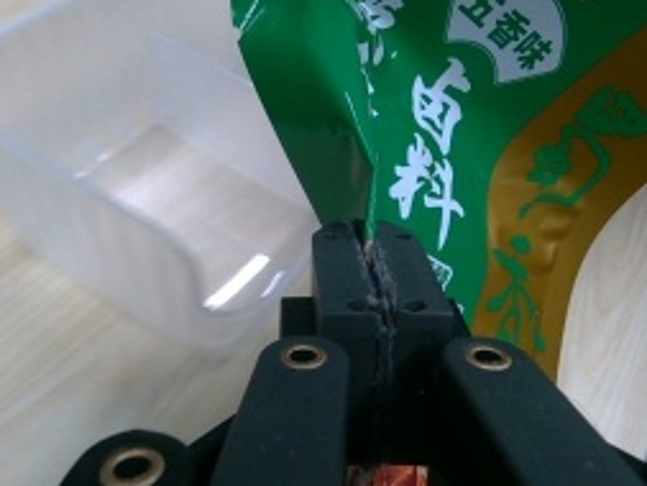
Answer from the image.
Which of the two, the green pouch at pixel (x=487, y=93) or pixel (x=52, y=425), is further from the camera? pixel (x=52, y=425)
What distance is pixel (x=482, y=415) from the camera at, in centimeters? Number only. 6.2
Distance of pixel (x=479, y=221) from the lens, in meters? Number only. 0.163
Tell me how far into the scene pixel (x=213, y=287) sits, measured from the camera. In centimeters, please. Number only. 26.6
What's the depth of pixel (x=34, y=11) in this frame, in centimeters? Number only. 22.6
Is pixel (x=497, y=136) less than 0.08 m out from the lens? No
